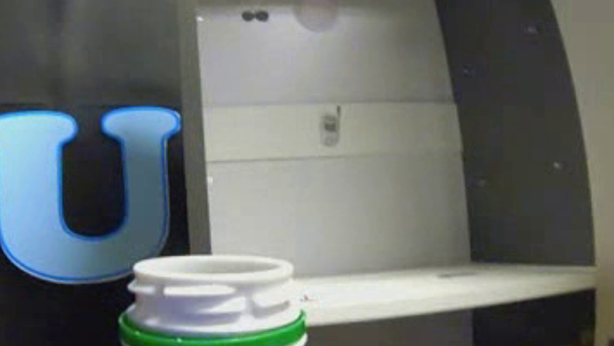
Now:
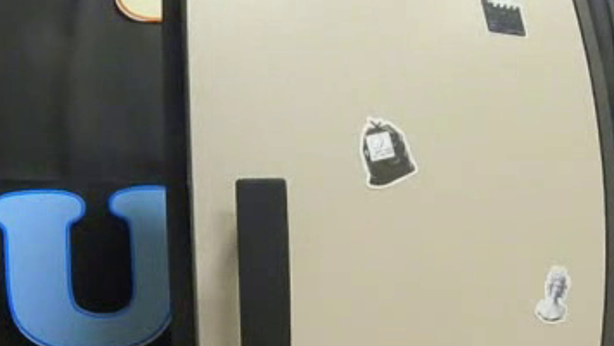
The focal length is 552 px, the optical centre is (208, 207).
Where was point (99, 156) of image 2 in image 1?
[92, 81]
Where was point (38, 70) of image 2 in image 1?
[34, 3]
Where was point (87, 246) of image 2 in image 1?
[79, 166]
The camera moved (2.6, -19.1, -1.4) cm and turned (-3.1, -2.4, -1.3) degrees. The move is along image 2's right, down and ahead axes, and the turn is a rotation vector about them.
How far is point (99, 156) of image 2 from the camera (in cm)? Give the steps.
Match in image 1: (92, 81)
Lens distortion: too large to triangulate
Depth by eye ≈ 87.2 cm
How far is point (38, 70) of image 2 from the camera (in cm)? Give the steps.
Match in image 1: (34, 3)
Lens distortion: too large to triangulate
Depth by eye ≈ 87.4 cm
